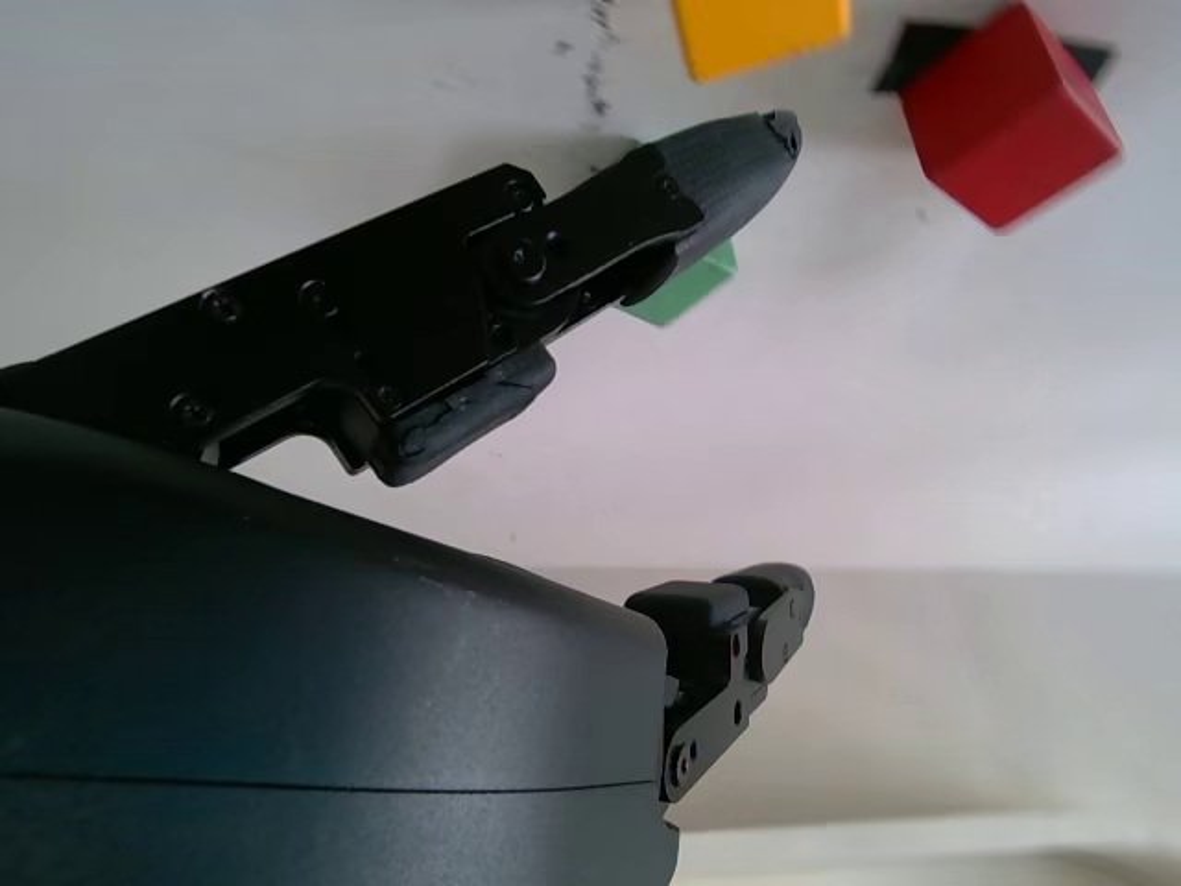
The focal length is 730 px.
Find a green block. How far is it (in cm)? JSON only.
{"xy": [678, 301], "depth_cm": 30.2}
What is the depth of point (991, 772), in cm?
76.6
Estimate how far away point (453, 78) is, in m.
0.262
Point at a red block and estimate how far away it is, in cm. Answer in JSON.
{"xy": [1013, 109], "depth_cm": 23.2}
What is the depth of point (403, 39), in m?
0.248
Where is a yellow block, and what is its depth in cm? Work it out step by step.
Position in the image: (755, 28)
Edges: (679, 41), (840, 41)
Apparent size = 840 − 679 = 161 px
Physical size ≈ 4.8 cm
Depth = focal length × physical size / apparent size = 730 × 4.8 / 161 = 21.8 cm
